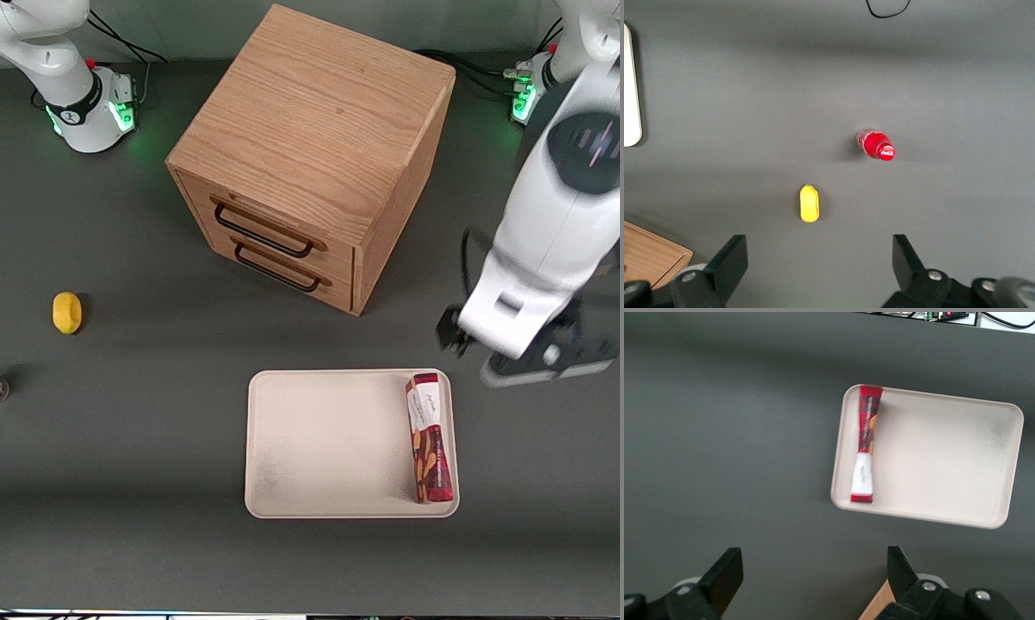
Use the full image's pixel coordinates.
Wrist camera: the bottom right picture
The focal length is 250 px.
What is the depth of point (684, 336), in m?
0.543
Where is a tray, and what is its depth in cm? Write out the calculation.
Pixel: (944, 459)
Edge pixels: (836, 444), (1015, 468)
Span in the image = √((1015 − 836)² + (468 − 444)²) = 181 px
Physical span ≈ 38.1 cm
Distance = focal length × physical span ÷ span in the image = 250 × 38.1 ÷ 181 = 52.6 cm
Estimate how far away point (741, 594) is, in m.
0.567
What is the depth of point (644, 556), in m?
0.574
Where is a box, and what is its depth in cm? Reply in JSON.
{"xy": [865, 443], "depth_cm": 43.6}
